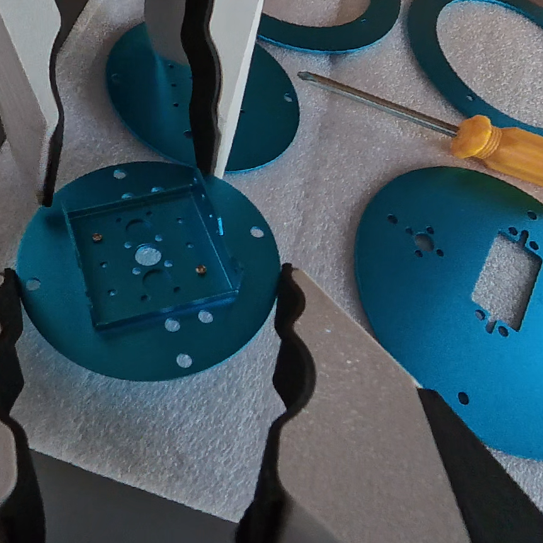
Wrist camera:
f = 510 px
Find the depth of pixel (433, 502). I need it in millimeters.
75 millimeters
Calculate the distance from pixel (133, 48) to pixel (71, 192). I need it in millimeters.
80 millimeters
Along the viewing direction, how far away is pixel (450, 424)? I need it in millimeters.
90 millimeters
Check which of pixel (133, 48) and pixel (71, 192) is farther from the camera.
pixel (133, 48)
